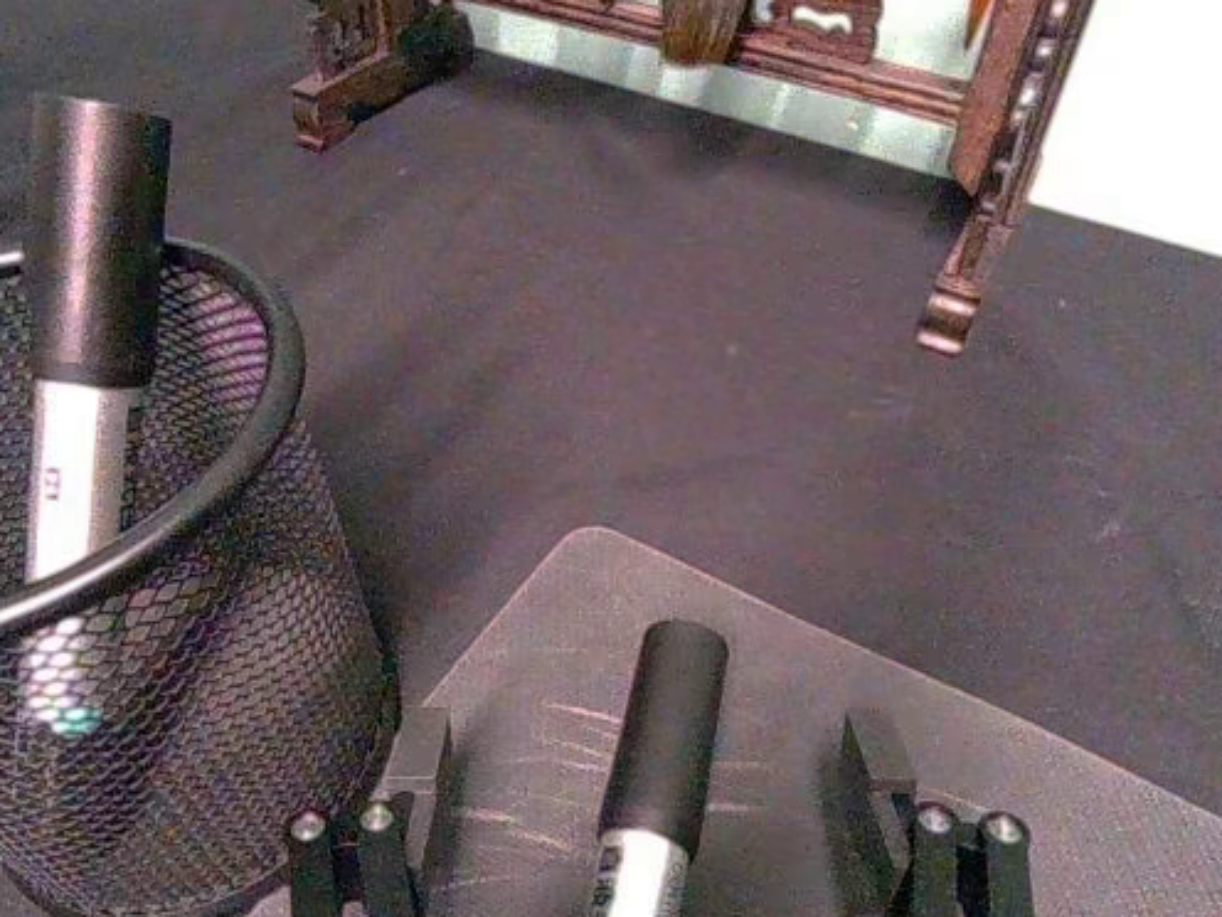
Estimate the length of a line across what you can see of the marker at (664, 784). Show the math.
Actual span ≈ 1.9 cm
Endpoints: (610, 776), (708, 792)
Span in the image = √((708 - 610)² + (792 - 776)²) = 99 px
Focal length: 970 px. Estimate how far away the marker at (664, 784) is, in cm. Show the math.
Depth = focal length · actual span / span in the image = 970 · 1.9 / 99 = 18.6 cm
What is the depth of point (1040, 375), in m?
0.289
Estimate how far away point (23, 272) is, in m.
0.155
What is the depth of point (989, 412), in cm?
27.8
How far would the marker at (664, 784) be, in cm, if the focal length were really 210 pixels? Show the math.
Depth = focal length · actual span / span in the image = 210 · 1.9 / 99 = 4.0 cm
